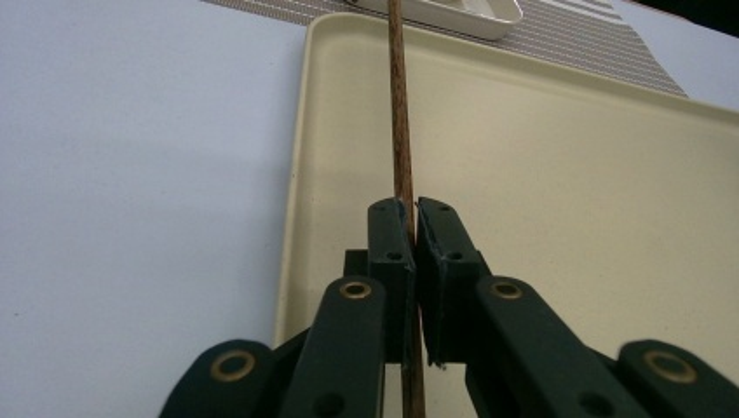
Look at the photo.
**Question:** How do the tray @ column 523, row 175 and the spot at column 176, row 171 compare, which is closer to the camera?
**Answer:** The closer one is the spot at column 176, row 171.

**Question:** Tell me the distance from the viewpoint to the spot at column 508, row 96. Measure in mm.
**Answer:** The depth is 241 mm.

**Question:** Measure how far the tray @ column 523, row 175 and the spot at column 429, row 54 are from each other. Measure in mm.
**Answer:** About 100 mm.

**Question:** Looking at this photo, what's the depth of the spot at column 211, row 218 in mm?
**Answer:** Somewhere near 134 mm.

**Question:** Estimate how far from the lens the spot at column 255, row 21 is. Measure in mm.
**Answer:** I'd estimate 216 mm.

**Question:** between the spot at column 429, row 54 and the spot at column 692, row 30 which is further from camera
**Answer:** I think the spot at column 692, row 30.

